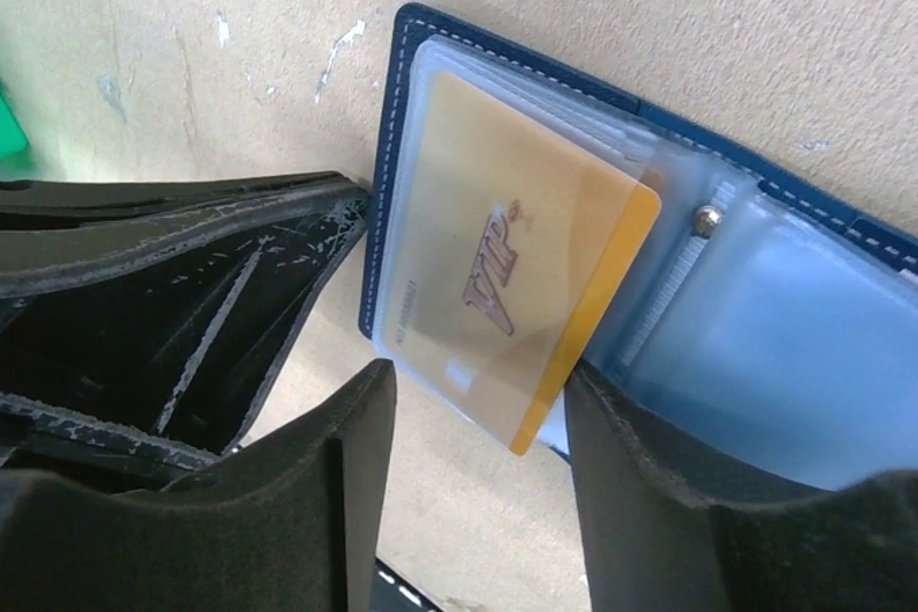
forward distance from the fingertips along the gripper's axis to the gold credit card (metres):
0.01
the gold credit card L/R of the fingertips:
right
